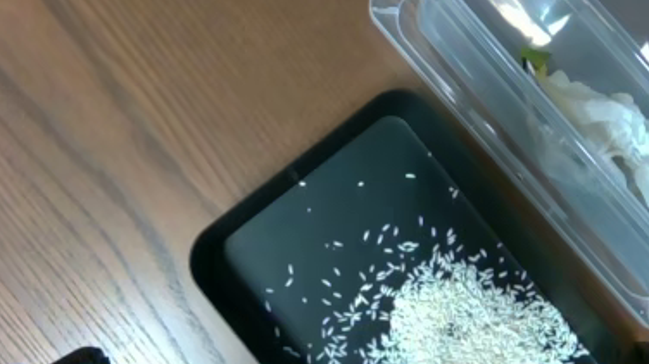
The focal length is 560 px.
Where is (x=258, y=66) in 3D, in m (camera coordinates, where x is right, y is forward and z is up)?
(-0.047, 0.404, 0.083)

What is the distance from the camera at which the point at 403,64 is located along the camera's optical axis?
0.408 meters

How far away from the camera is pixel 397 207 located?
396 mm

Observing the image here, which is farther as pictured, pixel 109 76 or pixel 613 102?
pixel 109 76

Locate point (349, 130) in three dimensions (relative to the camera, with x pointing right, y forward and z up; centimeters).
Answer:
(1.8, 39.9, 3.7)

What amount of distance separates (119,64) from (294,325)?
0.219 meters

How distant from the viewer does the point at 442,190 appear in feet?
1.308

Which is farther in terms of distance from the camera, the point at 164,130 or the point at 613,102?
the point at 164,130

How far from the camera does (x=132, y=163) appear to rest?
395mm

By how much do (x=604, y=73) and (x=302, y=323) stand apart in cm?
28.8

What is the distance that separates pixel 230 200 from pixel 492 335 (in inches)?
8.14

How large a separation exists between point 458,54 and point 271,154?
0.486 feet

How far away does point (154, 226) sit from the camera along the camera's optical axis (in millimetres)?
392

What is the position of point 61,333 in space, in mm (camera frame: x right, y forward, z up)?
(-175, 384, -101)

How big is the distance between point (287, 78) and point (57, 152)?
165 millimetres

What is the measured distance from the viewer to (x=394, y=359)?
0.386 metres

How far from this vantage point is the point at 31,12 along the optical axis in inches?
15.85

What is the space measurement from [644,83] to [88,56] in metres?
0.406

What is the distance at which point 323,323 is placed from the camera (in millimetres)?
387

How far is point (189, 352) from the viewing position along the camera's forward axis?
385mm

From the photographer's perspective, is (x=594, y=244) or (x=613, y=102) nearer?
(x=613, y=102)
